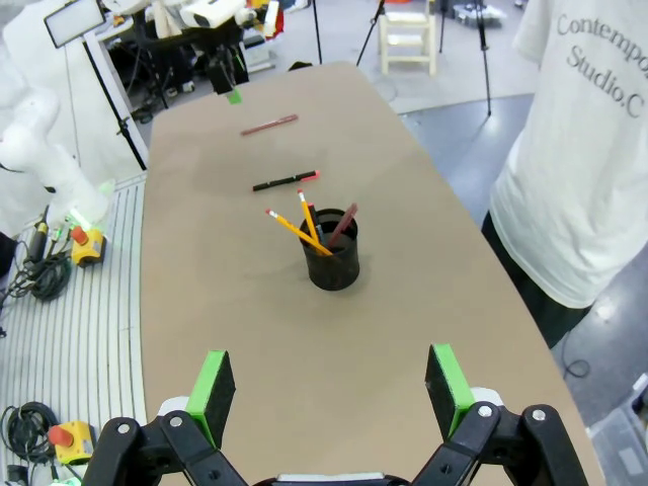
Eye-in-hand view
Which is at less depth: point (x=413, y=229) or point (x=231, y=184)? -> point (x=413, y=229)
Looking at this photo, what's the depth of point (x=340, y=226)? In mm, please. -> 499
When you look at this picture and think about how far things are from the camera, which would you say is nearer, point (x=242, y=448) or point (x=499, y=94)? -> point (x=242, y=448)
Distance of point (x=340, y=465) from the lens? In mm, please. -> 419
